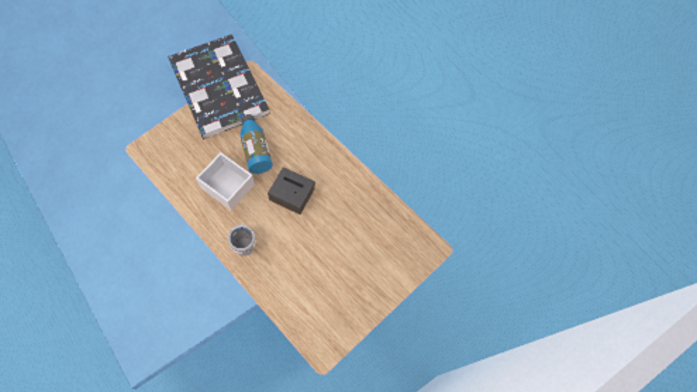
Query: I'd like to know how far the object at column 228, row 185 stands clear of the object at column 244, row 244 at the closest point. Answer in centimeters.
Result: 6.0
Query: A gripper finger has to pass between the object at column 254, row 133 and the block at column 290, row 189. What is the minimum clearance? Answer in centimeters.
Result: 2.5
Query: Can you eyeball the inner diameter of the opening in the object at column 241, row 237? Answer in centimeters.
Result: 4.5
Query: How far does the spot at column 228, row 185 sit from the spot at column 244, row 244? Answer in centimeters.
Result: 14.2
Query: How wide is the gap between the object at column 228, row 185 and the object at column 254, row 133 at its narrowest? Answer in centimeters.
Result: 1.0
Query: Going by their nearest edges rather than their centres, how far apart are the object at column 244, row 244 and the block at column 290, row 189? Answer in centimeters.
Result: 8.9
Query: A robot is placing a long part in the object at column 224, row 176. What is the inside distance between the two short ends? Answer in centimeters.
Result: 8.2
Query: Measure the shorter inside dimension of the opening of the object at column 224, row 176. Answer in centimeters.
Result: 7.1
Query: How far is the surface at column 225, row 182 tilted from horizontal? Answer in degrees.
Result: 0
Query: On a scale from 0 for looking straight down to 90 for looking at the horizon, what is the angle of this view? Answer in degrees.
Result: 25
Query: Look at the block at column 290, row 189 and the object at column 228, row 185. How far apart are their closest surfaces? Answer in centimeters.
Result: 4.6
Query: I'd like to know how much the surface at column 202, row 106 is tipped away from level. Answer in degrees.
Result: 0
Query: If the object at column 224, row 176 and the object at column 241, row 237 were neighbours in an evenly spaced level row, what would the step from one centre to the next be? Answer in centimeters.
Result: 14.5
